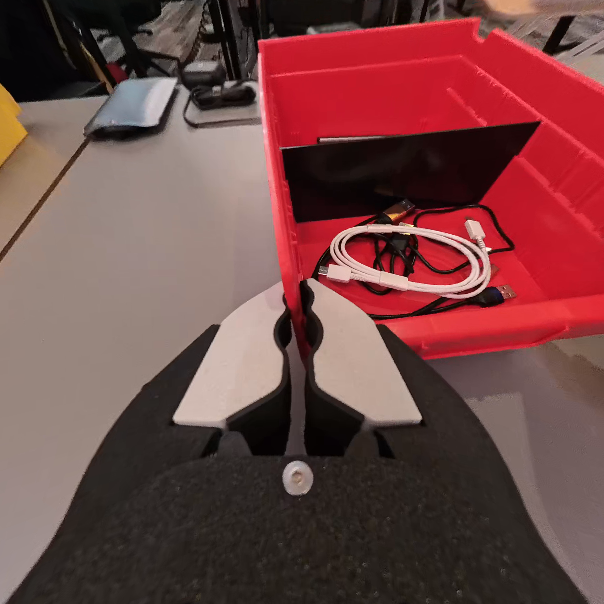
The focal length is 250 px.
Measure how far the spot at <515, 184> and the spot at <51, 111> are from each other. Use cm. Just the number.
73.4

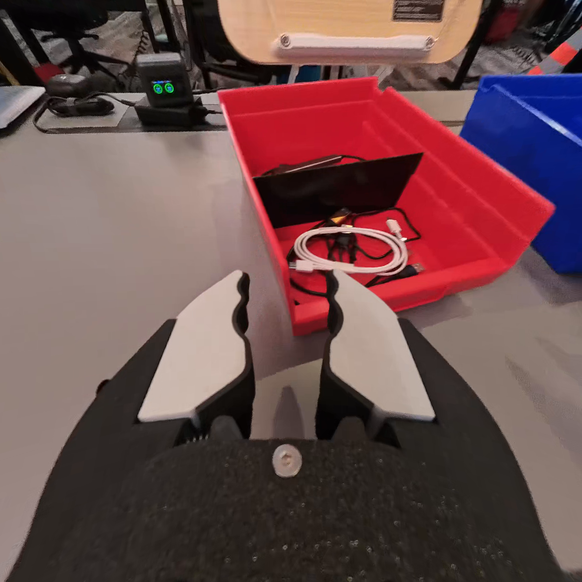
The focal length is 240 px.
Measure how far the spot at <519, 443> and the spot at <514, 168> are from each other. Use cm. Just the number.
31.7

